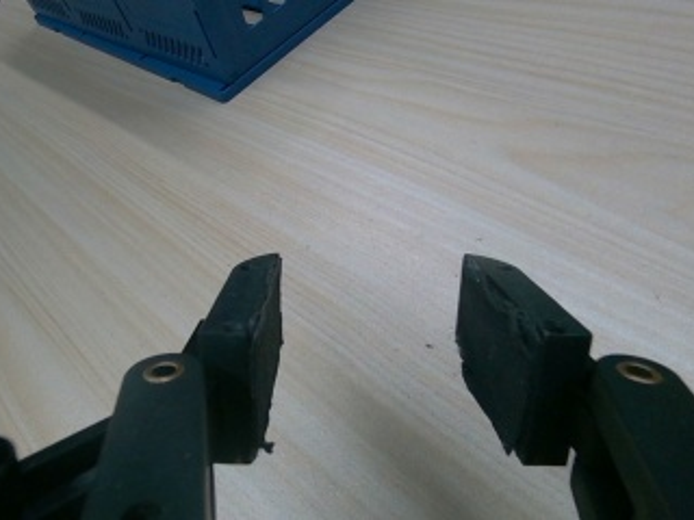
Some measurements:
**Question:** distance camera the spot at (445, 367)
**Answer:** About 14.4 cm

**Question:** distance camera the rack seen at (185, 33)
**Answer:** About 23.9 cm

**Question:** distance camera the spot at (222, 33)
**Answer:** About 23.3 cm

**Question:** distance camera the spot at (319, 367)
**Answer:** About 15.1 cm

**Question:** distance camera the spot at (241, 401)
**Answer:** About 7.3 cm

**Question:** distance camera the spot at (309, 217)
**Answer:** About 19.0 cm

